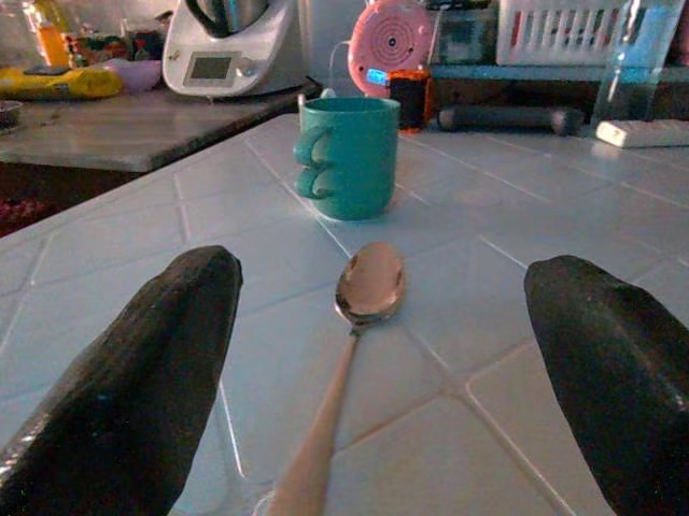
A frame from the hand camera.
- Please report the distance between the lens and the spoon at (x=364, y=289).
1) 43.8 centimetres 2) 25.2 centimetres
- 2) 25.2 centimetres
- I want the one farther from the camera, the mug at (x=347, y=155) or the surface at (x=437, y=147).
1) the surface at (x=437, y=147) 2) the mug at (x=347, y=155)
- 1) the surface at (x=437, y=147)
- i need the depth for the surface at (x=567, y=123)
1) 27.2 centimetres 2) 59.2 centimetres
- 2) 59.2 centimetres
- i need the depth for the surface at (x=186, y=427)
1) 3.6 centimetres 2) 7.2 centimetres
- 2) 7.2 centimetres
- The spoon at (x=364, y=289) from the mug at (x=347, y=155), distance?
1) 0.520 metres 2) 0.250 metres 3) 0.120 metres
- 3) 0.120 metres
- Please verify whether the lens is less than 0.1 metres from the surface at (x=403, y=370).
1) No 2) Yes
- 1) No
